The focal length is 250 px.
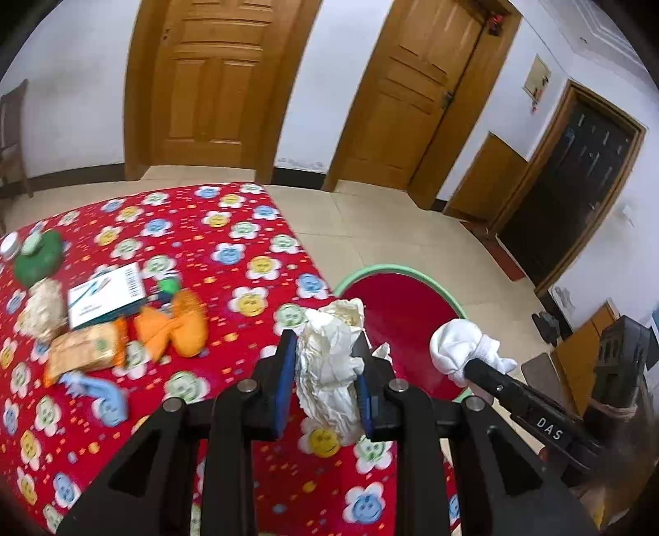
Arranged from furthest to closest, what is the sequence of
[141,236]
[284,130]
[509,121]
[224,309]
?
[509,121] > [284,130] > [141,236] > [224,309]

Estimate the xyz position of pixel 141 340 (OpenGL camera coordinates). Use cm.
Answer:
(-16.5, -6.1, -17.6)

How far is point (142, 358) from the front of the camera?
16.8 centimetres

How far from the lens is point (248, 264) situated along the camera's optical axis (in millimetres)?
280

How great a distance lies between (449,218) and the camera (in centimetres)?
208.4

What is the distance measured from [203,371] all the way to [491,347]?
0.242 m

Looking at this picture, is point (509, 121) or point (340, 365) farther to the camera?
point (509, 121)

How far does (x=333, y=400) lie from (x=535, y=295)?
2.511m

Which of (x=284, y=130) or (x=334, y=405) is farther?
(x=284, y=130)

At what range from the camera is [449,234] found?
1.847m

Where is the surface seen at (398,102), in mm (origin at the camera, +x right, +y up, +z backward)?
(520, 1231, -1476)

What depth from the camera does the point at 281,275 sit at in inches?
11.07

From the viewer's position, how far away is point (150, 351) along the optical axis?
165mm

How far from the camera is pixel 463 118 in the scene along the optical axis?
1462 millimetres

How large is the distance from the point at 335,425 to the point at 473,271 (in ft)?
5.927

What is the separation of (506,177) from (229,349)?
2.610 m

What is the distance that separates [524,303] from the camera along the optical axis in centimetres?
155.4

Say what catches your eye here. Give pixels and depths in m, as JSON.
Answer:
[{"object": "crumpled cream paper wad", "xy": [330, 363], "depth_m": 0.096}, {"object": "red flower-print table", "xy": [198, 231], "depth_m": 0.294}]
